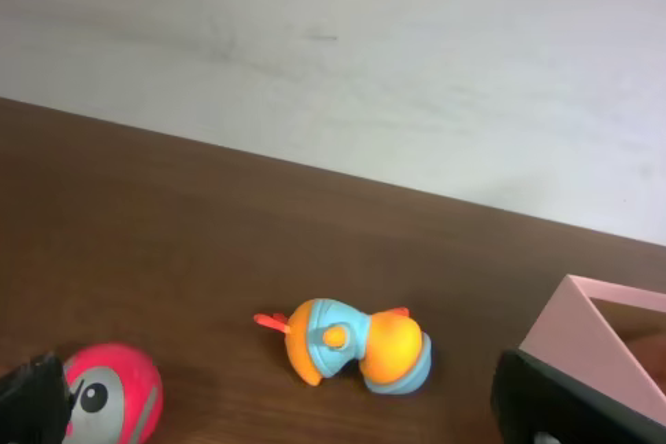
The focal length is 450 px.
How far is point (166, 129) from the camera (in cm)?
62.7
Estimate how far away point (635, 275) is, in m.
0.520
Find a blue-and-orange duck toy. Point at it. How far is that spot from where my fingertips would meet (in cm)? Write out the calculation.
Where the fingertips would meet: at (281, 375), depth ≈ 9.5 cm
Blue-and-orange duck toy: at (334, 334), depth ≈ 28.2 cm
Forward = object depth - fingertip depth = 28.2 - 9.5 = 18.7 cm
Right of the fingertips ≈ 3.2 cm
Down from the fingertips ≈ 4.0 cm
Distance = √(forward² + right² + down²) = √(18.7² + 3.2² + 4.0²) = 19.4 cm
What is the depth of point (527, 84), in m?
0.538
